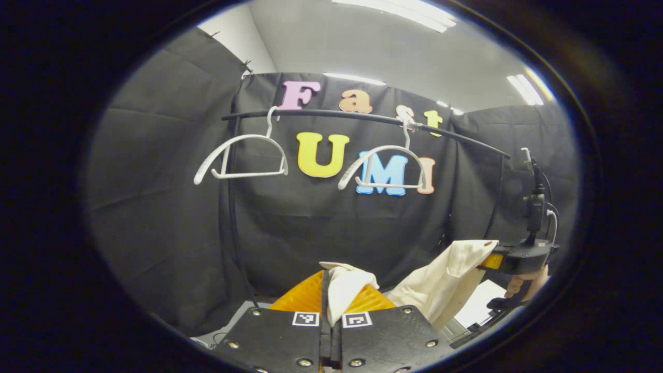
**Give the depth of the surface at [462, 173] relative to the camera. A rough figure will do.**
about 1097 mm

**How far off is the surface at [388, 194] from whoever took this picture? A rough figure will do.**
about 1107 mm

**The surface at [296, 93] or the surface at [406, 245]: which one is nearer the camera?**
the surface at [296, 93]

